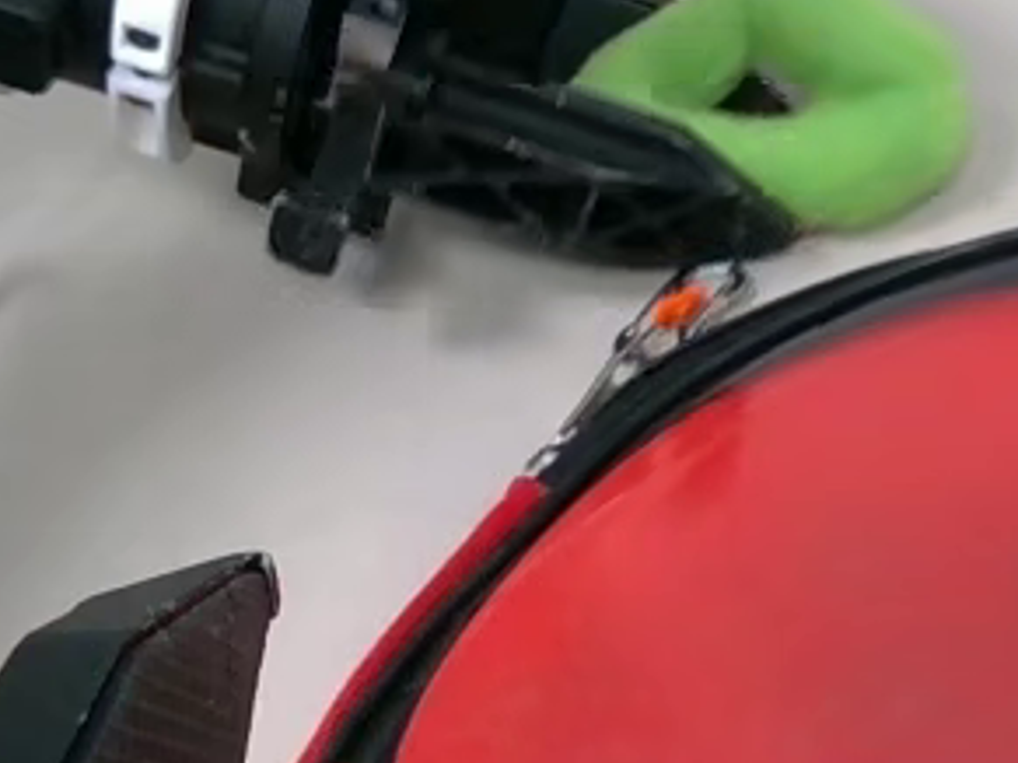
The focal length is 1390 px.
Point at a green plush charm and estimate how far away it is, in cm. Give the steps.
Position in the image: (879, 134)
Endpoints: (677, 3), (951, 173)
Span in the image = √((951 − 677)² + (173 − 3)²) = 322 px
Real span ≈ 6.3 cm
Depth = focal length × real span ÷ span in the image = 1390 × 6.3 ÷ 322 = 27.2 cm
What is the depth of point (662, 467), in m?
0.21
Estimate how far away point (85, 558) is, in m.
0.25
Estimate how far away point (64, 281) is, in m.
0.30
